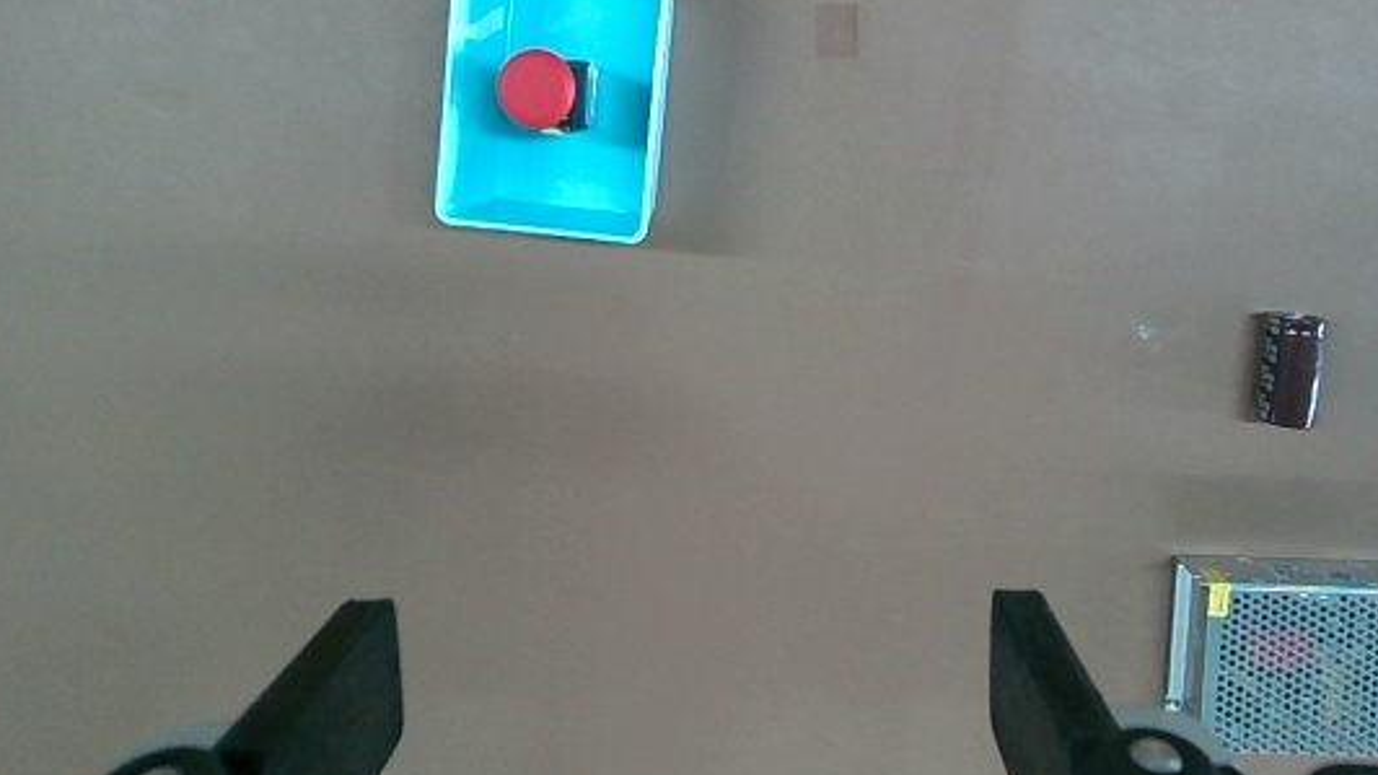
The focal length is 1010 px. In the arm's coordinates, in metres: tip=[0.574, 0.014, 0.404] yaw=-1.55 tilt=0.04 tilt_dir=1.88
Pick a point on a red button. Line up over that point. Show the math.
Red button: at (534, 84)
Spot straight below the gripper: (777, 275)
Error right in the picture: about -0.116 m
Error up in the picture: about 0.106 m
Picture right, in the arm's axes = (cos(yaw), sin(yaw)) = (cos(-1.55), sin(-1.55)) = (0.021, -1.000)
Picture up, in the arm's axes = (-sin(yaw), cos(yaw)) = (1.000, 0.021)
Move = error right * picture right + error up * picture up = -0.116 * (0.021, -1.000) + 0.106 * (1.000, 0.021) = (0.104, 0.118) m
Target = tip + move = (0.574, 0.014) + (0.104, 0.118) = (0.678, 0.132) m
Length of the move = sqrt(0.104^2 + 0.118^2) = 0.157 m
Already lined up (within 0.02 m)? 0.157 >= 0.02, so no
